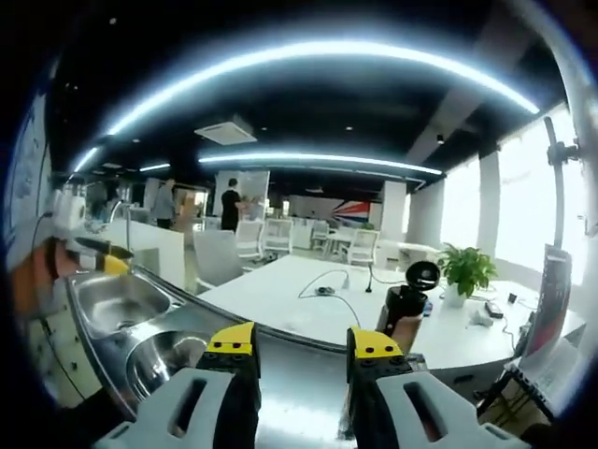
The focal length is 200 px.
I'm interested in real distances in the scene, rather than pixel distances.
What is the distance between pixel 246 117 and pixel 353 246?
2.943 m

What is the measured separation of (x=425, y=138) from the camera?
2.985m

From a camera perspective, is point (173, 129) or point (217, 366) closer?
point (217, 366)

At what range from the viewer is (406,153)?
3.806 meters

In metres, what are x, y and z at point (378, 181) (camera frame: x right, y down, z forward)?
(1.834, -1.306, 4.805)

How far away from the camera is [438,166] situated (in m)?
4.099

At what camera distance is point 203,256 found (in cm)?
132.2

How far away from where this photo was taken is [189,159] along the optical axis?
15.306 feet

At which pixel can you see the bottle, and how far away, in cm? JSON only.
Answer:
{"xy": [402, 313], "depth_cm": 26.1}

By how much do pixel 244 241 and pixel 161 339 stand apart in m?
2.477

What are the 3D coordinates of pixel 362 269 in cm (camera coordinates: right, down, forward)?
(40.9, 29.3, 144.9)

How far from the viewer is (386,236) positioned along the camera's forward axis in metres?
4.750

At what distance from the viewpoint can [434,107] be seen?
201.2 cm

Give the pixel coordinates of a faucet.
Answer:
(127, 228)

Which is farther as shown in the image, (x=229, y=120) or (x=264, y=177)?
(x=264, y=177)

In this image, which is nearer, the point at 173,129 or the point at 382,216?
the point at 173,129

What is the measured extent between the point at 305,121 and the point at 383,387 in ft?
12.170

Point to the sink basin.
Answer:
[112,298]

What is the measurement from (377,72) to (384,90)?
14.20 inches

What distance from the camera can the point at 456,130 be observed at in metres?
2.369
